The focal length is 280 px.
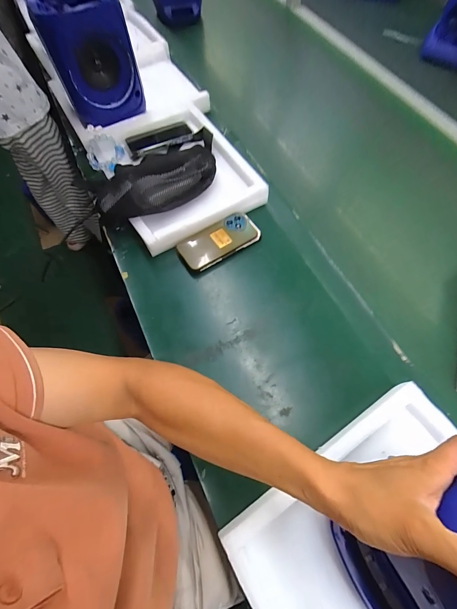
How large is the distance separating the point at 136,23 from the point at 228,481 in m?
1.105

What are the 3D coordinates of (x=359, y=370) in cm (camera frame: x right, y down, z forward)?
(23.0, 11.6, 48.6)

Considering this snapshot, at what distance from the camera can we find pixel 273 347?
491mm

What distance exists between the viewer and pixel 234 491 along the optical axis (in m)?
0.402

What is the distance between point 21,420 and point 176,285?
0.351 m

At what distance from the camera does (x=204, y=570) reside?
42.9cm

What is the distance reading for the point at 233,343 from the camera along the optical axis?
0.493 m

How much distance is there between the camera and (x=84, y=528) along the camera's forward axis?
223mm

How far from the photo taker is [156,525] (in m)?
0.346

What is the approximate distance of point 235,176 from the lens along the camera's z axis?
600 mm

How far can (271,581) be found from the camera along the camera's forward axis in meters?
0.337

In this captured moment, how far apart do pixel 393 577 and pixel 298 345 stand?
305 millimetres

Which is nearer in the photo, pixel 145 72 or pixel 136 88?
pixel 136 88

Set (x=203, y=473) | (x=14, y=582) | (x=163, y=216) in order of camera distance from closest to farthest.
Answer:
(x=14, y=582), (x=203, y=473), (x=163, y=216)

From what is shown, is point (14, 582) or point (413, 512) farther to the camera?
point (413, 512)

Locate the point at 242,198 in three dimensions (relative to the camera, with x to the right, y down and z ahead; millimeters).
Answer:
(29, -217, 570)

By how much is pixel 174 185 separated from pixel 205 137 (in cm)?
17.4

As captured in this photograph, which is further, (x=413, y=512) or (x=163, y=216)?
(x=163, y=216)

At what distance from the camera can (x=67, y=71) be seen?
22.13 inches

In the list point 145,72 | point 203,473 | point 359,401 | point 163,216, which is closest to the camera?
point 203,473

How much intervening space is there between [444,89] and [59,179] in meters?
1.375

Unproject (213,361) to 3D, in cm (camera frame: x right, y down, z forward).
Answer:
(-2.5, 9.8, 48.3)

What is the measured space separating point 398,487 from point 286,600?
0.846ft
